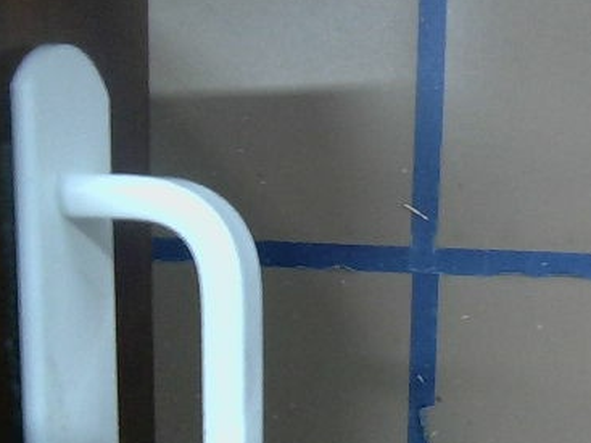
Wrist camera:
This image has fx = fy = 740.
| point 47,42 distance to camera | 0.14 meters. |
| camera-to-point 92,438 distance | 0.14 meters. |
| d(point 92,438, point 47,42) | 0.07 meters. |
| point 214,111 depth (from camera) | 0.29 meters. |
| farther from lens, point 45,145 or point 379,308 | Point 379,308. |
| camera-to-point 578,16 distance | 0.25 meters. |
